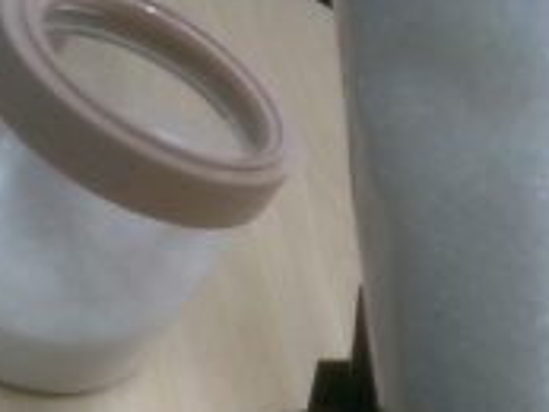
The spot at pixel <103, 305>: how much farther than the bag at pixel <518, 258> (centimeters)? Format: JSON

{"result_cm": 13.8}

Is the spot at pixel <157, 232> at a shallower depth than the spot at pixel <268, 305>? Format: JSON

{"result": true}

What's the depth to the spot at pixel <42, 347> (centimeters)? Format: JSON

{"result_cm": 20.0}

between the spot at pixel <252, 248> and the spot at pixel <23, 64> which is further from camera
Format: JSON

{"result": "spot at pixel <252, 248>"}

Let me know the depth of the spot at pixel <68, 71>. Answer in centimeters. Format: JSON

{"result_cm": 16.2}

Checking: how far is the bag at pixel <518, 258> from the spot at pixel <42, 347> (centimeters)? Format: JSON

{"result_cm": 17.0}

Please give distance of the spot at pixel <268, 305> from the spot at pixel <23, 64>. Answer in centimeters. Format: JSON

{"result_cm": 16.3}

